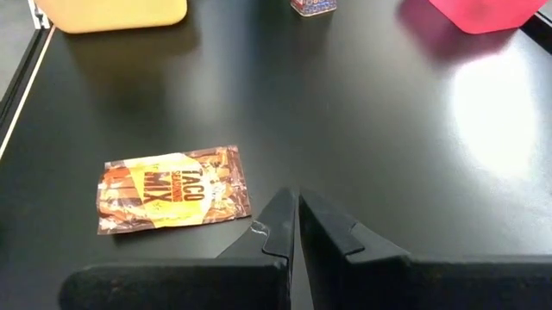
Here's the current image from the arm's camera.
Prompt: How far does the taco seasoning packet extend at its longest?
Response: 0.124 metres

